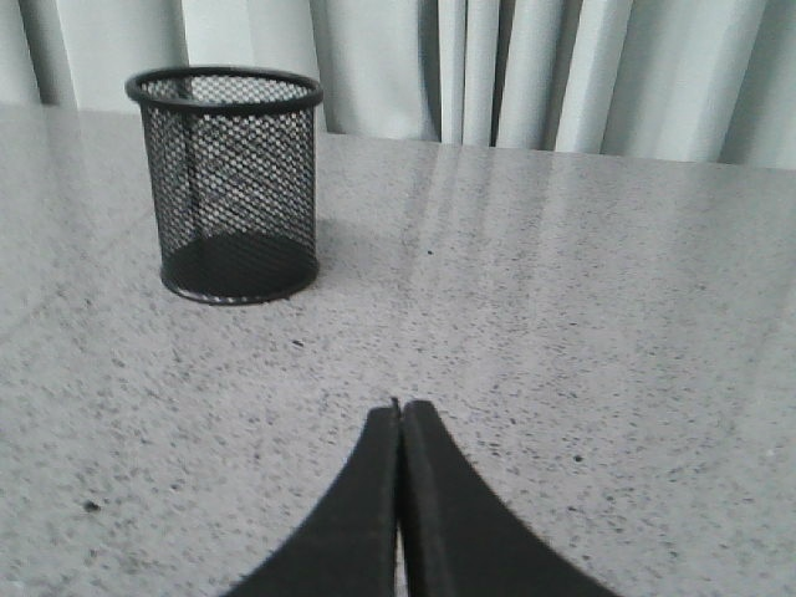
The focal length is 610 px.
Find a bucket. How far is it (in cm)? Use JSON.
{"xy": [231, 184], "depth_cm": 26.8}
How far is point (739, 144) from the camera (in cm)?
60.2
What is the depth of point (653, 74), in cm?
57.9
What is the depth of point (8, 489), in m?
0.19
